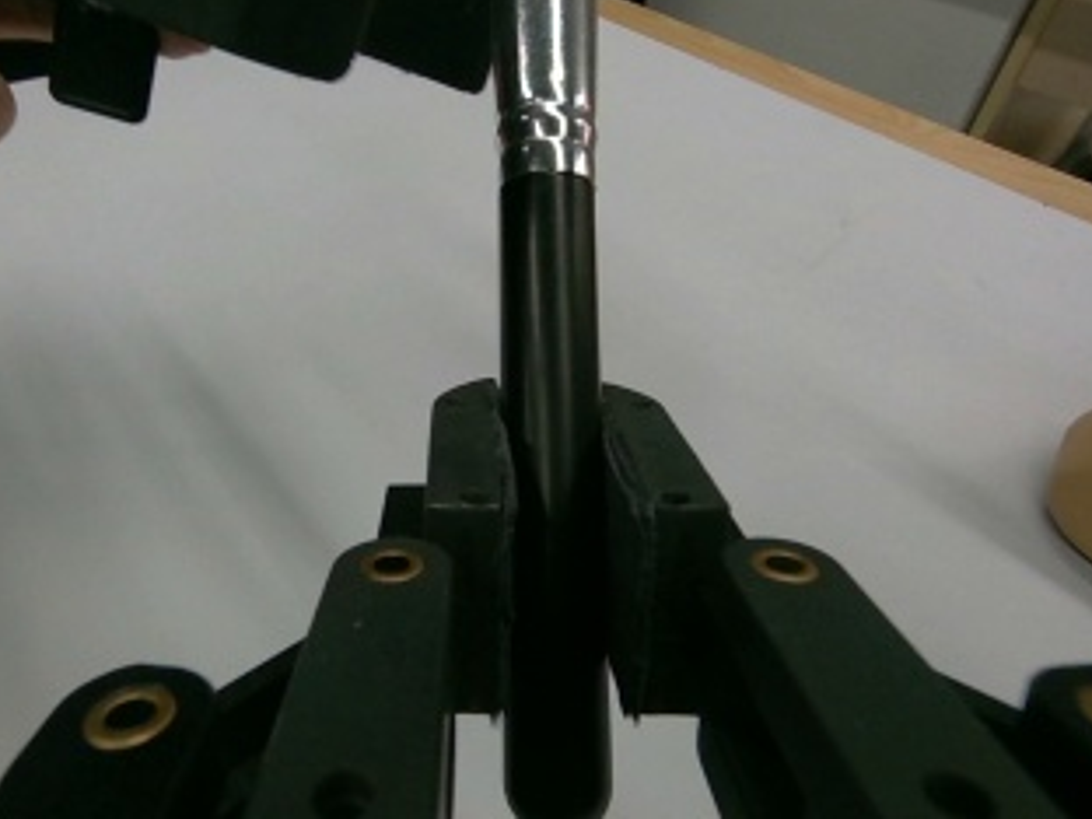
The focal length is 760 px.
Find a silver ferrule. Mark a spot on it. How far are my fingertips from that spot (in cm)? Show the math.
Where the fingertips would meet: pixel (534, 442), depth ≈ 11.2 cm
Silver ferrule: pixel (544, 26), depth ≈ 7.9 cm
Forward = object depth − fingertip depth = 7.9 − 11.2 = -3.3 cm
Right of the fingertips ≈ -0.2 cm
Down from the fingertips ≈ -4.5 cm
Distance = √(forward² + right² + down²) = √((-3.3)² + (-0.2)² + (-4.5)²) = 5.6 cm
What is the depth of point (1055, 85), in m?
1.203
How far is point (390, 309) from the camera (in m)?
0.289
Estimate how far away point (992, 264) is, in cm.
32.8
